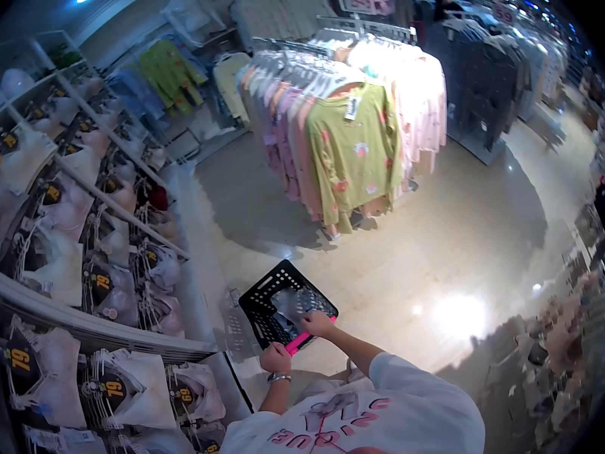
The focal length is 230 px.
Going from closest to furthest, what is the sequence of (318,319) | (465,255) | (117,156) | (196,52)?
(318,319) → (117,156) → (465,255) → (196,52)

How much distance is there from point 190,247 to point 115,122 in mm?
1130

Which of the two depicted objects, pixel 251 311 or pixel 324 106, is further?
pixel 251 311

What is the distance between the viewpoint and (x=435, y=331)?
1.262 metres

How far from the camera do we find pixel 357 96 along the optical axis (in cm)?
75.3

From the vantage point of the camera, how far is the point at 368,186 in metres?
1.130

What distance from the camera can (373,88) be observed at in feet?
2.440

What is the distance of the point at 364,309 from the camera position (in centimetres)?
145.2

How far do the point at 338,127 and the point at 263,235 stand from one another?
1.233 metres

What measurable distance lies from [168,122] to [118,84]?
2.476 ft

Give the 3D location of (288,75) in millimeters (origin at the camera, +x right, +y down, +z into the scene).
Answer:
(-48, -658, 859)

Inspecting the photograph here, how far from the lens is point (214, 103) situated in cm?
209.5

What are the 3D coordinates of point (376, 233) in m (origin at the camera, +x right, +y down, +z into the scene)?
(0.544, 0.043, 1.641)

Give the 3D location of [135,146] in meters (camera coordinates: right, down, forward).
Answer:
(-1.230, -0.626, 1.337)

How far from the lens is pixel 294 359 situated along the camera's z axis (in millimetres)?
1356

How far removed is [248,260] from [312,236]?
22.88 inches

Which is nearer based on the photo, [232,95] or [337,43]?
[337,43]

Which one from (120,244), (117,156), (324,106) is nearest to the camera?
(324,106)

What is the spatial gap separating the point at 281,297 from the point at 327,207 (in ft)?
2.039

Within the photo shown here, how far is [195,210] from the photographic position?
1.959 meters

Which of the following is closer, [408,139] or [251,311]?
[408,139]

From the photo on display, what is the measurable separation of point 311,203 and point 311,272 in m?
0.610

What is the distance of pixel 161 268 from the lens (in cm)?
104.5
